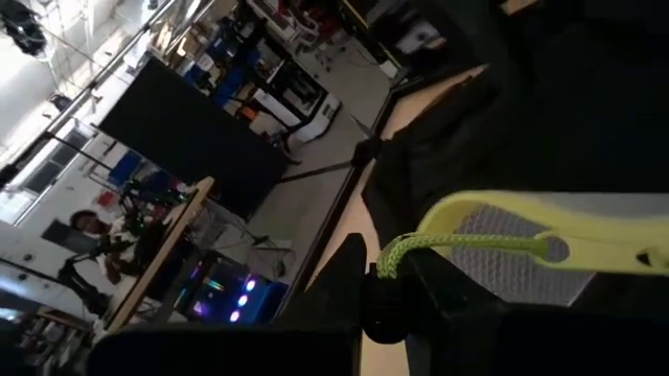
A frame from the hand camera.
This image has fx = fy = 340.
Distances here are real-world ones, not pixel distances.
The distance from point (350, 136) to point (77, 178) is 3.24m.
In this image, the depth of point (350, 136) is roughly 3.18m.
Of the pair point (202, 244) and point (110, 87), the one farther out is point (110, 87).
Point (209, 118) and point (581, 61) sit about 3.59m from each other.
